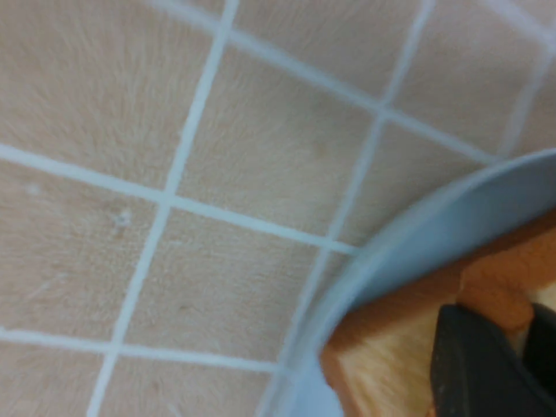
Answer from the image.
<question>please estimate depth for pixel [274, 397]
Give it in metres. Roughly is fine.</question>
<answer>0.16 m</answer>
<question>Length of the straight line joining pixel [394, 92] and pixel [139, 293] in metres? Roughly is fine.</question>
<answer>0.09 m</answer>
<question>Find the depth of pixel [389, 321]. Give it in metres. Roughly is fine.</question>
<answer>0.15 m</answer>
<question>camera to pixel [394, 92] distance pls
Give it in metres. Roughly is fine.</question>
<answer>0.15 m</answer>
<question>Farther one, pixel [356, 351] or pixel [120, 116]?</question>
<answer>Pixel [356, 351]</answer>
